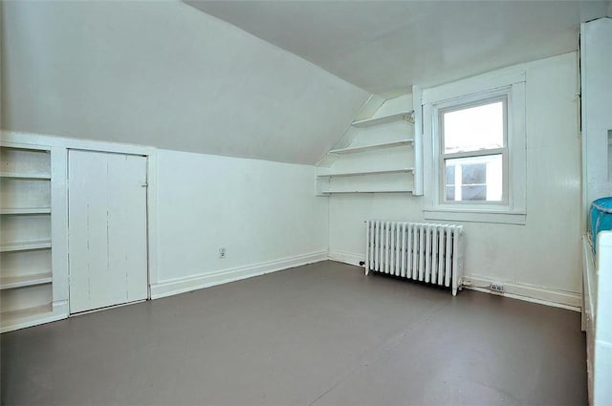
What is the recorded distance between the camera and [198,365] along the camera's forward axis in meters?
1.78

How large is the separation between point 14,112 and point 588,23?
440cm

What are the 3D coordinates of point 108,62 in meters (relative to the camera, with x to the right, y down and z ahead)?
(-1.46, -1.04, 2.15)

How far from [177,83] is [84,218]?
1.46 m

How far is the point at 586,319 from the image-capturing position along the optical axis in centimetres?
197

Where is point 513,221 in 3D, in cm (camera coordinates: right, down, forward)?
(211, 18, 296)

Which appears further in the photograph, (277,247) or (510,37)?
(277,247)

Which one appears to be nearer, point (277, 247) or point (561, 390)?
point (561, 390)

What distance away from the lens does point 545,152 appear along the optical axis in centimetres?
278

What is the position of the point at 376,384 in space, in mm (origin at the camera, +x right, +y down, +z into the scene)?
(385, 994, 1598)

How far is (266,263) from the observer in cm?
397

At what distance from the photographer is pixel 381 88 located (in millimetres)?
3553

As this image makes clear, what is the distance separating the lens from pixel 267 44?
2.53 meters

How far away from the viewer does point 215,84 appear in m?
2.68

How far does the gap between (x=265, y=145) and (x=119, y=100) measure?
1.65 metres

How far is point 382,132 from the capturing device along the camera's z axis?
13.4 ft

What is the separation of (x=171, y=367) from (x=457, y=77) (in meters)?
3.75

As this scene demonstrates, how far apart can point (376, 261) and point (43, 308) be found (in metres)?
3.41

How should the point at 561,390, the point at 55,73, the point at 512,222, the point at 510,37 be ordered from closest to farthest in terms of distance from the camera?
the point at 561,390
the point at 55,73
the point at 510,37
the point at 512,222

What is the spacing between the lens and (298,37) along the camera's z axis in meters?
2.42

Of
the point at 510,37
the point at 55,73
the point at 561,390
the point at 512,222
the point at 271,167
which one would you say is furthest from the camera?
the point at 271,167

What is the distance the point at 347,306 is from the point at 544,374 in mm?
1444

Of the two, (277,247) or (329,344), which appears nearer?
(329,344)
